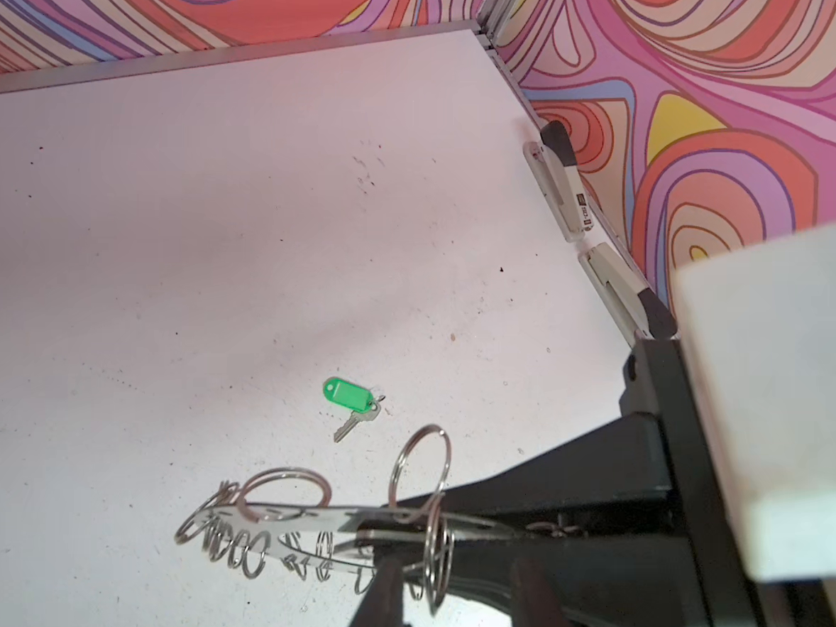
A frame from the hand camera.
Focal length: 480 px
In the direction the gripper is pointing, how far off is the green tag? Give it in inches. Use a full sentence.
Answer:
The forward offset of the green tag from the gripper's fingertips along the gripper's pointing direction is 12.4 inches.
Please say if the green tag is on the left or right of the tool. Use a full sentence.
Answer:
Measured against the claw, the green tag lies left.
